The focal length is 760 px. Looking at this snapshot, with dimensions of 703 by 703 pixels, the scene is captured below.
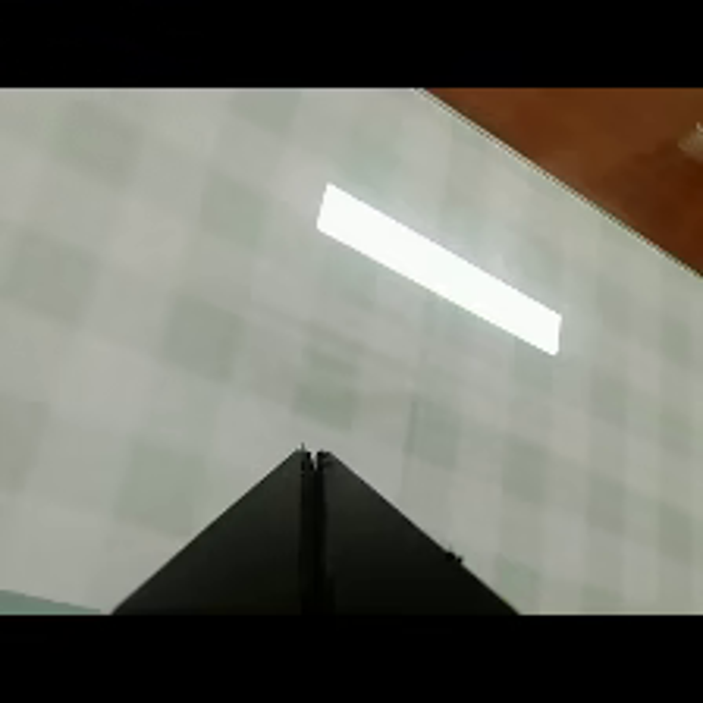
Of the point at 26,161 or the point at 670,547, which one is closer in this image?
the point at 26,161

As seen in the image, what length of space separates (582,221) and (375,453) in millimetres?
273

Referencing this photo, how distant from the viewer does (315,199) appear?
43.5 centimetres

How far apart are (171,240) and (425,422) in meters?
0.179

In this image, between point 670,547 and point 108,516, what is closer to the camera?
point 108,516

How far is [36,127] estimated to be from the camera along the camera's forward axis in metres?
0.357

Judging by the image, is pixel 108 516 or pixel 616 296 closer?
pixel 108 516

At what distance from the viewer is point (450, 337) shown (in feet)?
1.540

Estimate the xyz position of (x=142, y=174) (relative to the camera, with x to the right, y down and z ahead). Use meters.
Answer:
(-0.093, -0.096, 0.381)

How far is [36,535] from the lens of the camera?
1.036 ft

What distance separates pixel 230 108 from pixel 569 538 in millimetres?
337

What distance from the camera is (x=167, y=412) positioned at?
0.360m

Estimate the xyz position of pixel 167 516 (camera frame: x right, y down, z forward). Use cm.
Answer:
(-7.4, 7.1, 34.8)

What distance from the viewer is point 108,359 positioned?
0.350 meters

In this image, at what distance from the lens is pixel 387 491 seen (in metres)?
0.418

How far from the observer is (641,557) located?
20.46 inches

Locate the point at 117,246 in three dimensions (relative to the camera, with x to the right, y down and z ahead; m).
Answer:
(-0.102, -0.057, 0.365)

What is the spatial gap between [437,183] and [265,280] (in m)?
0.155

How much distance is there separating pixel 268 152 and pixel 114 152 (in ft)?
0.291

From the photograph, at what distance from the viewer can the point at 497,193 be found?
0.524 meters

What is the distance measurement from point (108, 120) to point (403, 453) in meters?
0.237
